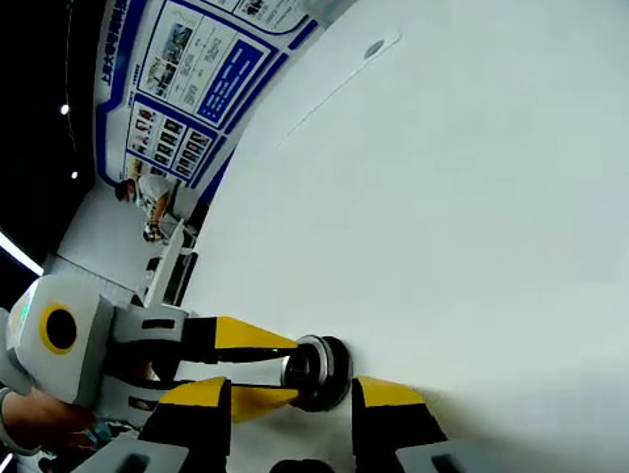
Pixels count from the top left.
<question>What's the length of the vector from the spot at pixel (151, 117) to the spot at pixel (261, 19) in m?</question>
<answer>about 1.74 meters</answer>
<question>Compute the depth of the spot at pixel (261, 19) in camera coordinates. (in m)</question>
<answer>about 1.60 meters</answer>
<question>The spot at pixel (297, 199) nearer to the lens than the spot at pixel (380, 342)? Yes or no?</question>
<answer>no</answer>
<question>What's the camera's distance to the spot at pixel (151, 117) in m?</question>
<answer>about 2.54 meters</answer>
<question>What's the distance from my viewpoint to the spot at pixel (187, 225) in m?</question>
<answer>about 2.21 meters</answer>
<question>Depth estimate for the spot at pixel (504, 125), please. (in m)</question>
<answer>about 0.12 meters</answer>
